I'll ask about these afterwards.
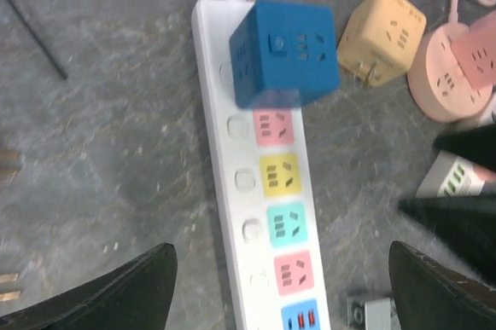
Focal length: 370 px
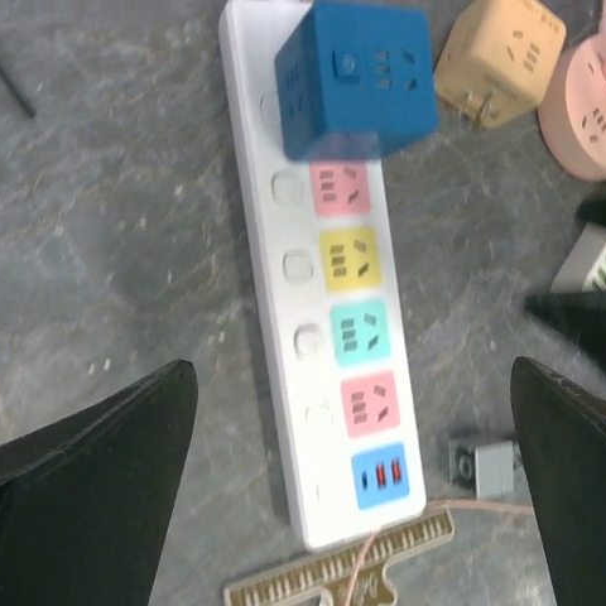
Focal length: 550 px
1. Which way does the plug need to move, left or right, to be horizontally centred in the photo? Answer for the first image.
left
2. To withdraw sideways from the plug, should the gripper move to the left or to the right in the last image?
left
